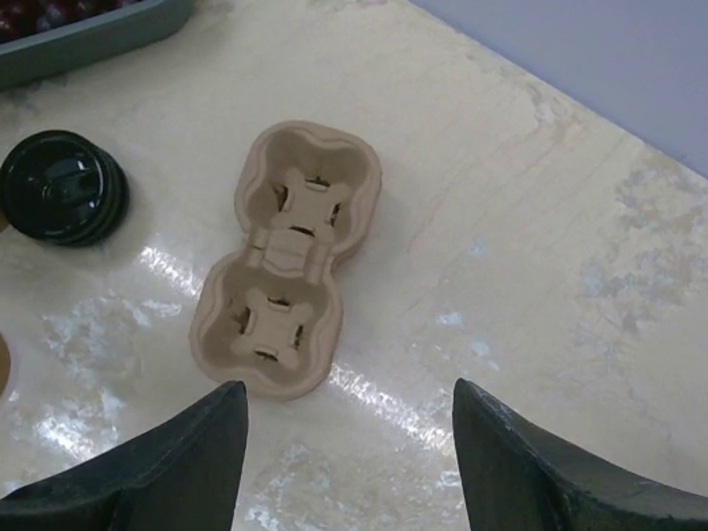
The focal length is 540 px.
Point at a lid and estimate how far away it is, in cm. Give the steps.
Location: (62, 187)
Opposite edges: (38, 239), (87, 141)
Size in pixels = √((87 − 38)² + (239 − 141)²) = 110 px
Actual size ≈ 8.8 cm
Depth = focal length × actual size ÷ size in pixels = 540 × 8.8 ÷ 110 = 43.2 cm
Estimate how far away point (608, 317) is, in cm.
47.8
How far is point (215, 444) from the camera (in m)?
0.115
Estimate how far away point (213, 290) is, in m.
0.395
